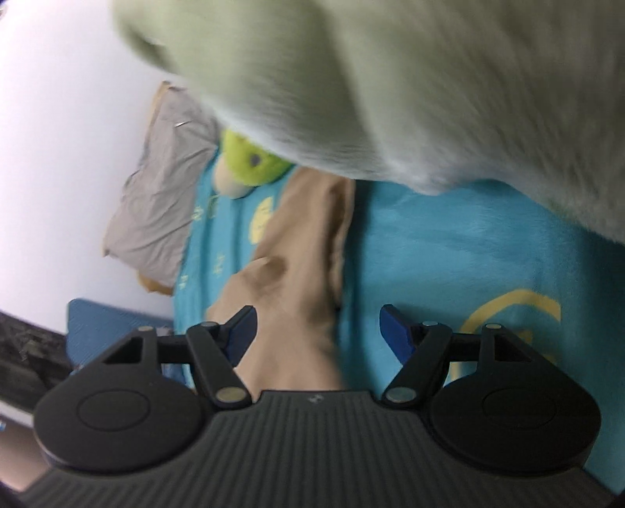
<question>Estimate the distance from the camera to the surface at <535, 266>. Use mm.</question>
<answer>111</answer>
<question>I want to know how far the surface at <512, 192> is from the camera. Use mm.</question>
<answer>131</answer>
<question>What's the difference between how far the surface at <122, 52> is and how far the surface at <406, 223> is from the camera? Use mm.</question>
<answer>560</answer>
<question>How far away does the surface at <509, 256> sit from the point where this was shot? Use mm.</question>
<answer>127</answer>
